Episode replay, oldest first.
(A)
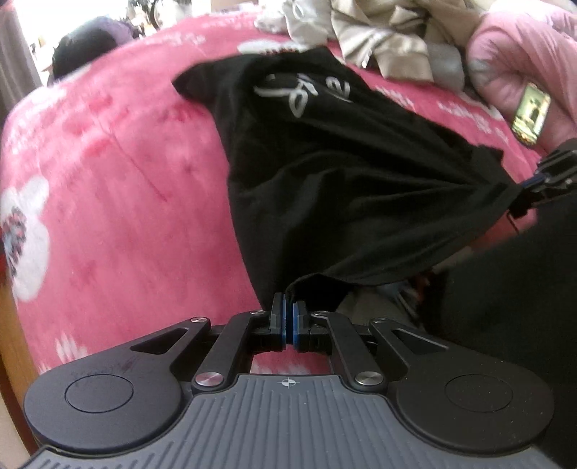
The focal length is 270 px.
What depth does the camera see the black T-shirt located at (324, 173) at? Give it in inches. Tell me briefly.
Depth: 9.3 inches.
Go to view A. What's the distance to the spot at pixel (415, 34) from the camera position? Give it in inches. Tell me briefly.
Roughly 18.1 inches from the viewpoint.
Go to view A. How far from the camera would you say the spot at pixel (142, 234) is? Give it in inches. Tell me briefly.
9.2 inches, roughly.
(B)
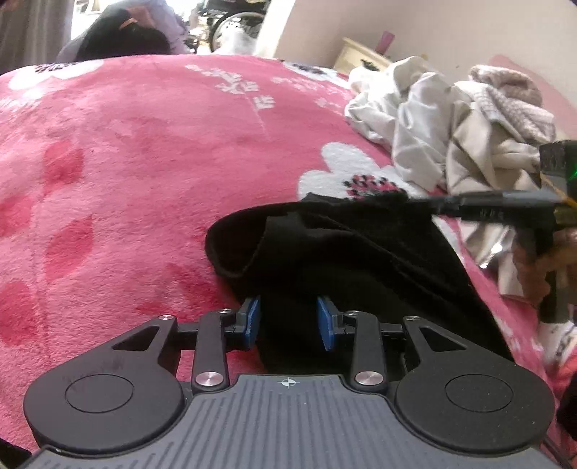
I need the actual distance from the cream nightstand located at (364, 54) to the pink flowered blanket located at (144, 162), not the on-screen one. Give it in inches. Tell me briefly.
Just about 60.3 inches.
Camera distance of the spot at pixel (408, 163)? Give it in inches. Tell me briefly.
About 15.2 inches.
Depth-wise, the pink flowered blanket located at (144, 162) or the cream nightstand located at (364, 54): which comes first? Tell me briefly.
Should be the pink flowered blanket.
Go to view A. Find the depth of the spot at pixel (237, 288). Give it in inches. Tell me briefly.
The depth is 8.5 inches.
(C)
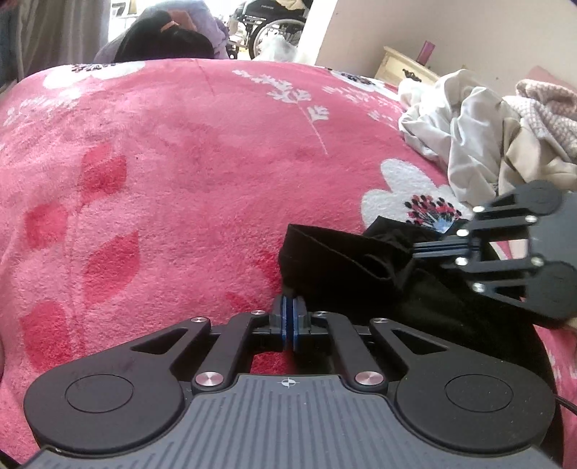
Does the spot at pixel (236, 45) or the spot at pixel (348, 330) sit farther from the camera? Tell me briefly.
That would be the spot at pixel (236, 45).
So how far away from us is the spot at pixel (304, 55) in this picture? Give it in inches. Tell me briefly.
That's 56.6 inches.
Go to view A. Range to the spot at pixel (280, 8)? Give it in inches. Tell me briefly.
That's 20.9 inches.
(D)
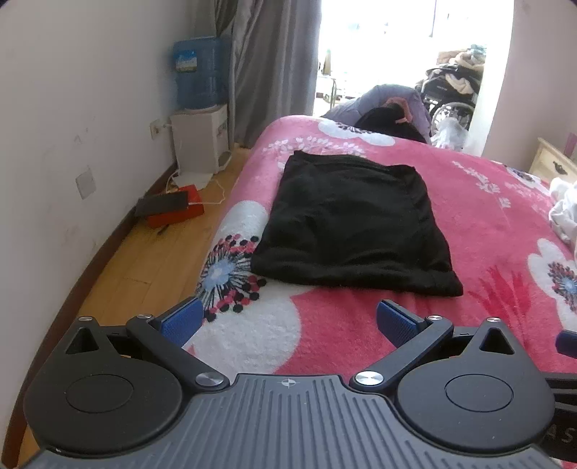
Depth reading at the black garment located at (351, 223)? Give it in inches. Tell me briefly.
The camera is 13.1 inches from the black garment located at (351, 223).
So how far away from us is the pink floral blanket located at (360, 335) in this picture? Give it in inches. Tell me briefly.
It's about 9.1 inches away.
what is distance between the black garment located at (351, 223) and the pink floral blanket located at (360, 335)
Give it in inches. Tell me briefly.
Somewhere around 5.8 inches.
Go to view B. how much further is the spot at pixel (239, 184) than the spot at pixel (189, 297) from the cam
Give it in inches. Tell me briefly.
It's 3.3 inches deeper.
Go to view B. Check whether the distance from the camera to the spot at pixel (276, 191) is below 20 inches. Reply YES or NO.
YES
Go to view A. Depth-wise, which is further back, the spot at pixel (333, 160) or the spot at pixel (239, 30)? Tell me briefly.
The spot at pixel (239, 30) is further away.
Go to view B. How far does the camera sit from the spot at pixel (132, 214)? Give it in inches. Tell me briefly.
Estimated at 7.2 inches.
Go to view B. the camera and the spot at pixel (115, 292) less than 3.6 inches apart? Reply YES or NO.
NO
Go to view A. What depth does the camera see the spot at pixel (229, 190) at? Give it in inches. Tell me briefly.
It's about 9.7 inches away.
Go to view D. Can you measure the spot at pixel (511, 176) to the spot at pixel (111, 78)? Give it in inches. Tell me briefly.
Estimated: 52.3 inches.
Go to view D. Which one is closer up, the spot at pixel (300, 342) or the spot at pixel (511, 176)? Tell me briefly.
That's the spot at pixel (300, 342).
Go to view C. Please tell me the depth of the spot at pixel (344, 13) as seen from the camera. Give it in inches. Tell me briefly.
About 44.3 inches.
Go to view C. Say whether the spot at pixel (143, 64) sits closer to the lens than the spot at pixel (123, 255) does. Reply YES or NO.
NO
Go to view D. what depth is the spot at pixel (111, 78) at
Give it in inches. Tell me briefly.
Roughly 27.1 inches from the viewpoint.
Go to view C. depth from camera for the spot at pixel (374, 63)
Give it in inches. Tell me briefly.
I'd say 55.6 inches.
